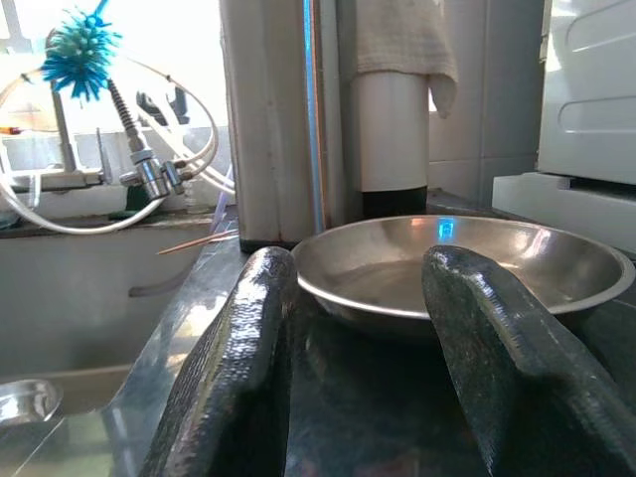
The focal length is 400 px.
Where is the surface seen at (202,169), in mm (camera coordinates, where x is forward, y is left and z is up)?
(458, 134, 74)

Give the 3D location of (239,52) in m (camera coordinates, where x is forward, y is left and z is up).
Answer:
(0.337, 0.066, 0.155)

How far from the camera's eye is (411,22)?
0.454 metres

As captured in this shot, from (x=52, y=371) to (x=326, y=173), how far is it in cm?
54.5

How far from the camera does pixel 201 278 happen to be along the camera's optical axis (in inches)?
12.61

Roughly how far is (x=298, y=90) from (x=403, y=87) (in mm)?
194

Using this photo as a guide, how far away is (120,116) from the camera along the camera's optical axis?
42.0 cm

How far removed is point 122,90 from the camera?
42.4 cm

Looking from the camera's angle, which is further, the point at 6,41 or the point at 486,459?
the point at 6,41

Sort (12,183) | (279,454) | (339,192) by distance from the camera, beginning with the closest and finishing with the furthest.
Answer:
(279,454), (339,192), (12,183)

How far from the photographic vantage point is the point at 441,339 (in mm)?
92

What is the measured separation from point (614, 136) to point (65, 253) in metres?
0.691

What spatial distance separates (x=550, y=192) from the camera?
0.477m

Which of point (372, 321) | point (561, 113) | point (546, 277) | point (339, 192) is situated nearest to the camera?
point (372, 321)

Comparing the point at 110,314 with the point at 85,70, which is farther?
the point at 110,314

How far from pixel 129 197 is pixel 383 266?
1.545ft

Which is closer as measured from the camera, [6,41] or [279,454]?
[279,454]

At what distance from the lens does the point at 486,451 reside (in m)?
0.070

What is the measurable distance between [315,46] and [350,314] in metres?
0.233

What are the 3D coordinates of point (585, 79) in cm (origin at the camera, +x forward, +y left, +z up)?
(42.2, -29.1, 16.6)

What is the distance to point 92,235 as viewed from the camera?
1.806ft

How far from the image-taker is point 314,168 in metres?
0.345

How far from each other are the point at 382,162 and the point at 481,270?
1.380ft
